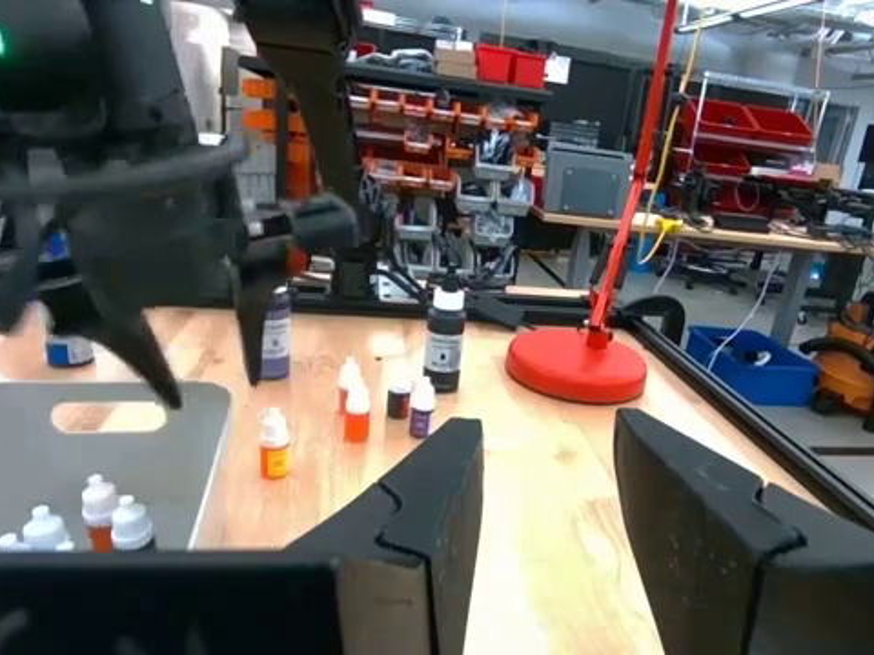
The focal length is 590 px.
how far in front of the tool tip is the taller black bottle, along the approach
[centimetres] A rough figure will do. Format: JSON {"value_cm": 40}
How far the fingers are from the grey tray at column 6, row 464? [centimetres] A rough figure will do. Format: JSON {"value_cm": 36}
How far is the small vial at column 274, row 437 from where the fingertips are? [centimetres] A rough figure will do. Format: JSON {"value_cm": 32}
